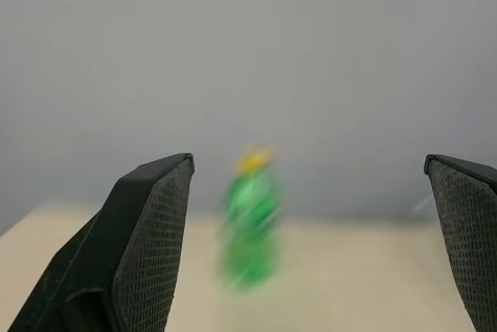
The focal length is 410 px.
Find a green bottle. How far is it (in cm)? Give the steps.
Pixel: (249, 219)
Edges: (225, 217), (275, 219)
Size in pixels = sqrt((275 - 225)^2 + (219 - 217)^2) = 50 px
Actual size: about 6.1 cm
Distance = focal length * actual size / size in pixels = 410 * 6.1 / 50 = 50.0 cm
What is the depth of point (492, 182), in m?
0.077
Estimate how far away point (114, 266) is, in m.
0.060
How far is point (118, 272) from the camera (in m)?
0.060
